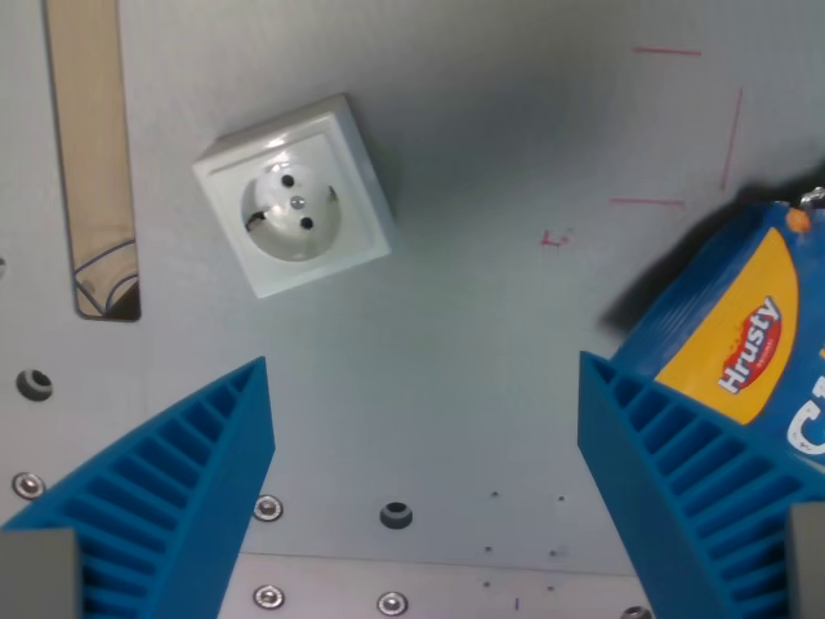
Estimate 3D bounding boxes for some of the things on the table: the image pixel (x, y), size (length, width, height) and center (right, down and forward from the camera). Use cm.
- white power socket: [297, 196]; [6.2, 6.2, 5.1]; [-4.6, -5.1, 33.4] cm

